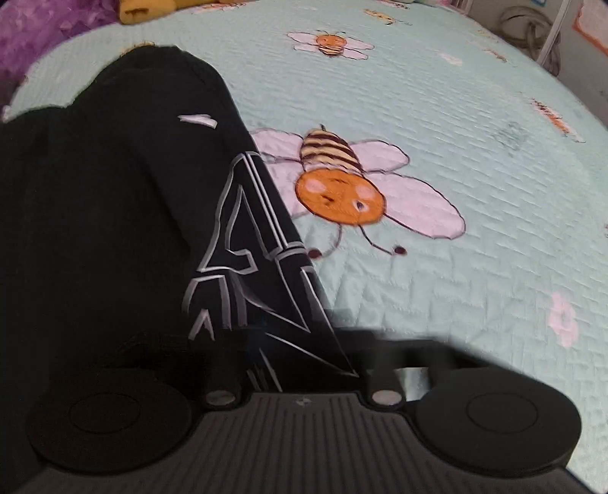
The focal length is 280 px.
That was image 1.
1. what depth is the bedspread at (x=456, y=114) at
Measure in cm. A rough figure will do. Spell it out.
thirty-one centimetres
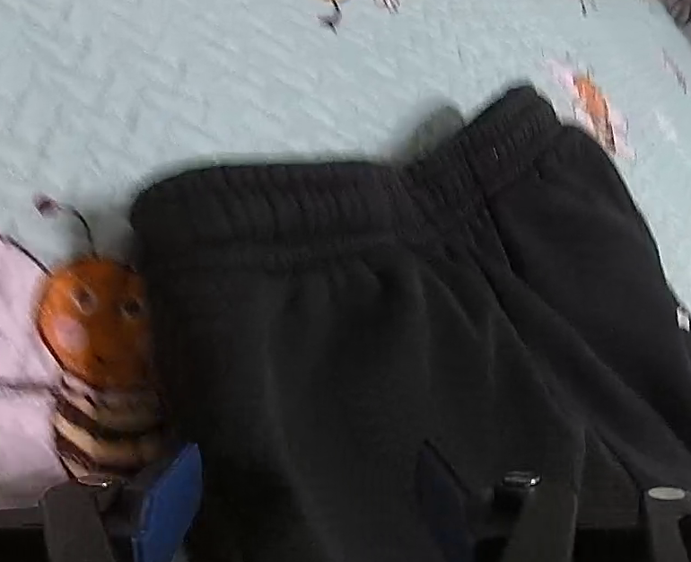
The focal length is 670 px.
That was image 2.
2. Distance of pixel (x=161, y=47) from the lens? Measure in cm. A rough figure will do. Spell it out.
twenty-eight centimetres
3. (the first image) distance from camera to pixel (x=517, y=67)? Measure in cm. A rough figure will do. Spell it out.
fifty-four centimetres
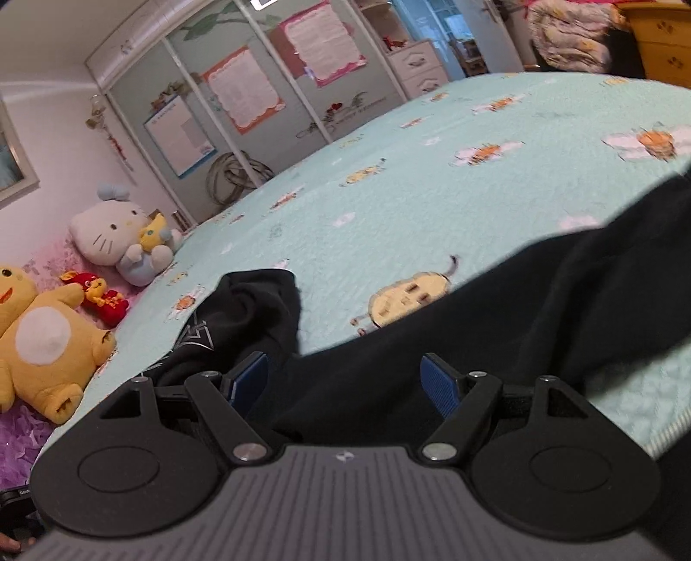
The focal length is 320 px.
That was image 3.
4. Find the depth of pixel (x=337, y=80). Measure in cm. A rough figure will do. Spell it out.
two hundred seven centimetres
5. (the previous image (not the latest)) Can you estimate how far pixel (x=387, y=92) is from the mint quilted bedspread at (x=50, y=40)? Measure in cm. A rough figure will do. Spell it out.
twenty centimetres
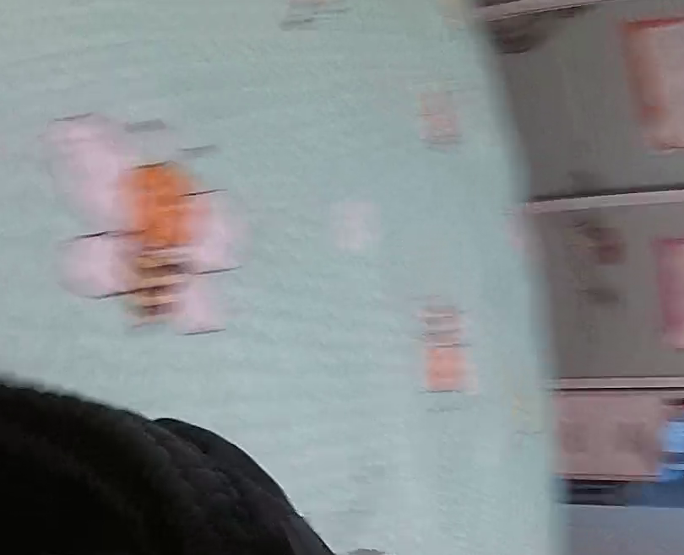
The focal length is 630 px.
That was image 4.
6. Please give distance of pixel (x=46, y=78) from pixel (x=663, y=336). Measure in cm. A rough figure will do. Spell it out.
two hundred nineteen centimetres
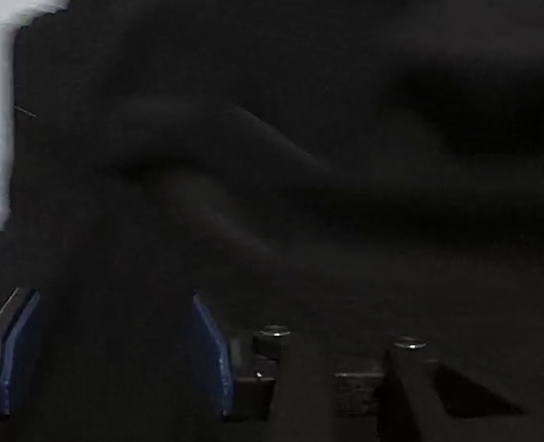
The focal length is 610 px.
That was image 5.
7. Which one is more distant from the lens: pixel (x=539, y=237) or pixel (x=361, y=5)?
pixel (x=361, y=5)
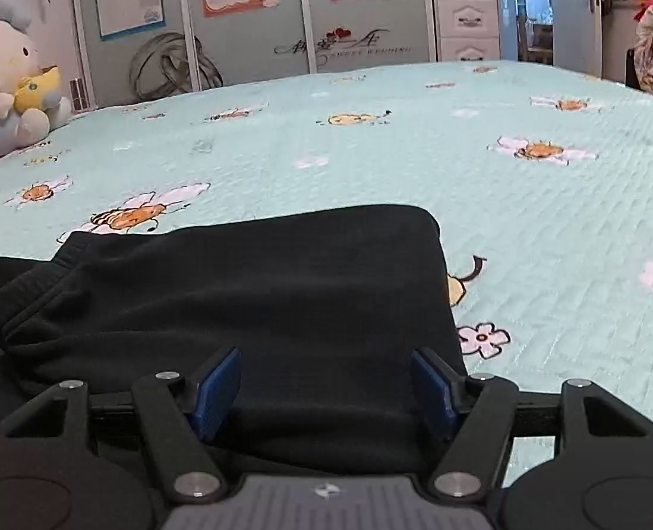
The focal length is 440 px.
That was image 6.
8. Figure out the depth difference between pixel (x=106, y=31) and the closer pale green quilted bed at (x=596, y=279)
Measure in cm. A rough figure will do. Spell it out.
one hundred eighty centimetres
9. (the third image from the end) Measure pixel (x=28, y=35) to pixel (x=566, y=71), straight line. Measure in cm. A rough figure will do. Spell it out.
one hundred ninety-three centimetres
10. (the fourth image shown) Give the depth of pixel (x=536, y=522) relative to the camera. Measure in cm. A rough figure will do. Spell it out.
one hundred twenty-seven centimetres
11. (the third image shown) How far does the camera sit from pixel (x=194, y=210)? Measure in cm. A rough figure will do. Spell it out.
two hundred fifty-four centimetres
